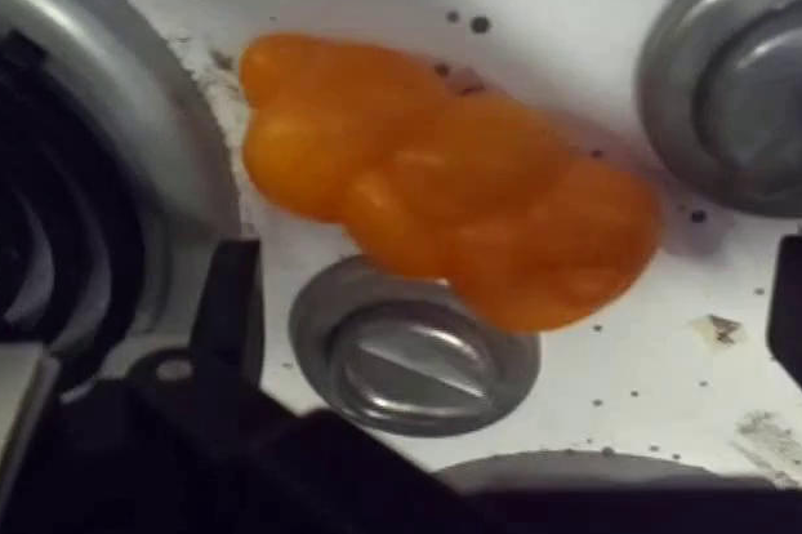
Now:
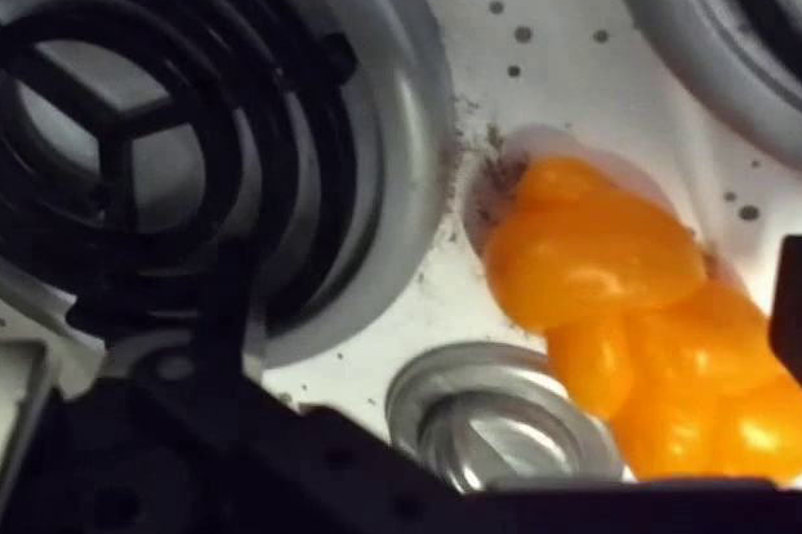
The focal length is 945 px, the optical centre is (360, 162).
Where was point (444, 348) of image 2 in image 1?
[309, 287]
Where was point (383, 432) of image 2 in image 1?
[314, 391]
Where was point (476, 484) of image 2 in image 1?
[393, 403]
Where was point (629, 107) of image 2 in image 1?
out of view
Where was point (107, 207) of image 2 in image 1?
out of view
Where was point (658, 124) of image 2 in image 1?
out of view
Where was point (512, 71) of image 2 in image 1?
out of view
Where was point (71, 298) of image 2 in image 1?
out of view
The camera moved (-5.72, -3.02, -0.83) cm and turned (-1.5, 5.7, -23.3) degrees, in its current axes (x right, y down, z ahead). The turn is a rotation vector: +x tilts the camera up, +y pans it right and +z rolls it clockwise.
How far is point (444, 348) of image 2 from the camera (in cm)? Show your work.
Same point in image 1: (309, 287)
Lens distortion: small
Corrected for the turn = (309, 287) rotated by (1.5, -5.7, 23.3) degrees = (176, 214)
Shift in x = 176 − 444 = -268 px
Pixels from centre = 176 − 360 = -184 px
Depth = (focal length × move right − pixels from centre × move ahead) ÷ shift = (945 × (-5.72) − (-184) × (-0.83)) ÷ (-268) = (-5405.4 − 152.72) ÷ (-268) = -5558.12 ÷ (-268) = 20.7 cm
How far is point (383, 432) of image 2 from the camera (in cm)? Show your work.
Same point in image 1: (314, 391)
Lens distortion: small
Corrected for the turn = (314, 391) rotated by (1.5, -5.7, 23.3) degrees = (139, 313)
Shift in x = 139 − 383 = -244 px
Pixels from centre = 139 − 360 = -221 px
Depth = (focal length × move right − pixels from centre × move ahead) ÷ shift = (945 × (-5.72) − (-221) × (-0.83)) ÷ (-244) = (-5405.4 − 183.43) ÷ (-244) = -5588.83 ÷ (-244) = 22.9 cm
